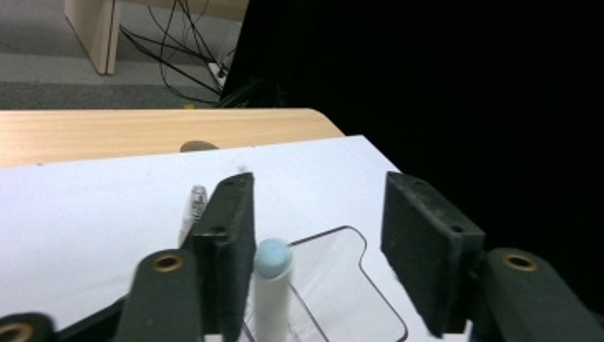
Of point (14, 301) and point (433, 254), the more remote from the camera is point (14, 301).
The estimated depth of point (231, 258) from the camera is 71 millimeters.
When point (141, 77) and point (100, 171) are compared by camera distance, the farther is point (141, 77).
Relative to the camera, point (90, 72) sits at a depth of 1539 millimeters.
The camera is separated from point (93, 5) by 1488 millimeters.
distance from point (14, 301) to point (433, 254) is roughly 229 millimeters
